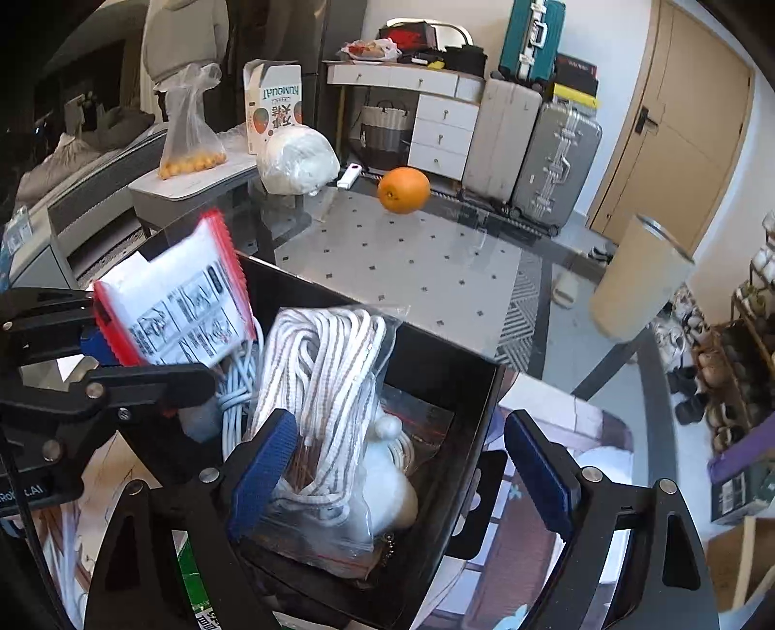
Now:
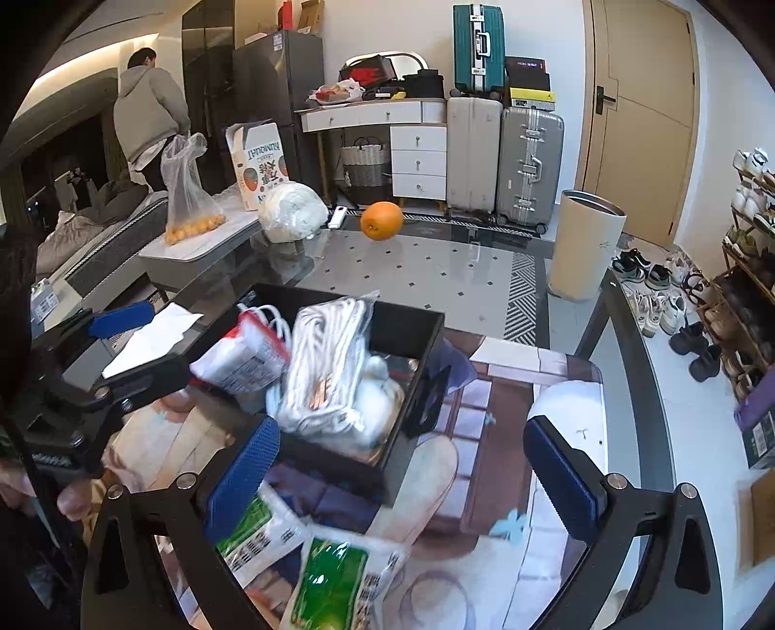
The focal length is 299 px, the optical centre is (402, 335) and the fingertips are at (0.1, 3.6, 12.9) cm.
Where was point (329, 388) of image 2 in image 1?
[320, 463]
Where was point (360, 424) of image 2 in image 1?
[361, 520]
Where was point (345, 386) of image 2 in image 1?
[344, 464]
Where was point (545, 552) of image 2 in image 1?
out of view
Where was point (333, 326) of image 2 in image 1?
[331, 355]
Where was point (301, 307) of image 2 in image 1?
[282, 308]
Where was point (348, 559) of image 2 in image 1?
out of view
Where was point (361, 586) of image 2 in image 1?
out of view
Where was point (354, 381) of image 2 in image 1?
[356, 452]
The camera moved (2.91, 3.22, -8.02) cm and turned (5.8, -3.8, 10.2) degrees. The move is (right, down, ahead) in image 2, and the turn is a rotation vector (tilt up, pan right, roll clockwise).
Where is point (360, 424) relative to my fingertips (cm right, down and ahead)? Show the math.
Same point in image 1: (361, 520)
Lens distortion: too large to triangulate
Estimated depth: about 17.6 cm
Right of the camera: about -2.5 cm
Down from the camera: about 5.4 cm
From the fingertips = (right, down, depth) - fingertips = (-2.5, 5.4, 17.6) - (0.1, 3.6, 12.9) = (-2.6, 1.8, 4.7) cm
Between the fingers? no
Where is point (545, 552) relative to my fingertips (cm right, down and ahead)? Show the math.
Same point in image 1: out of view, so can't triangulate
Estimated depth: about 14.1 cm
Right of the camera: about 9.5 cm
Down from the camera: about 14.3 cm
From the fingertips = (right, down, depth) - fingertips = (9.5, 14.3, 14.1) - (0.1, 3.6, 12.9) = (9.4, 10.7, 1.2) cm
Between the fingers? no
